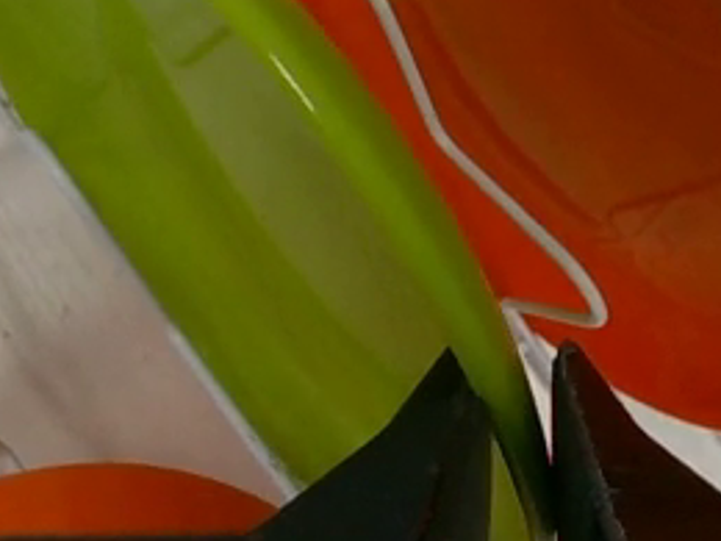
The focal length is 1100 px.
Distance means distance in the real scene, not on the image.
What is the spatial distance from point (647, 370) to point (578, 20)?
0.070 metres

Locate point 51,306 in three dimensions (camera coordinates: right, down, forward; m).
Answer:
(-0.070, 0.008, 0.263)

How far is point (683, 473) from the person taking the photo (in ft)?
0.311

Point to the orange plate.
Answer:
[558, 43]

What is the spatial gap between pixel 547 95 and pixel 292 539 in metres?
0.125

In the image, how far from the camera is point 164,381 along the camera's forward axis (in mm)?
268

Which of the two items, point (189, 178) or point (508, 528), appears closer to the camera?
point (508, 528)

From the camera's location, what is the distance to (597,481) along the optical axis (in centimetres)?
9.3

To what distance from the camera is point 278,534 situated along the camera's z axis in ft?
0.281

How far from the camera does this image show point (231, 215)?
0.691 ft

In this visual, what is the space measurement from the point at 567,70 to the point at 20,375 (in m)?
0.151

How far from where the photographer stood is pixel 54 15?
192 mm

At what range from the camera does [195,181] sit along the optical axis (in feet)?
0.695

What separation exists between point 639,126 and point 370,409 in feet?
0.228

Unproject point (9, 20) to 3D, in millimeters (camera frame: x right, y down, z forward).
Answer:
(-60, -43, 196)

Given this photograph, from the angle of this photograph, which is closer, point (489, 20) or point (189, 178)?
point (489, 20)

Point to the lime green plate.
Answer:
(212, 167)

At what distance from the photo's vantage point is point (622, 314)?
20.5cm
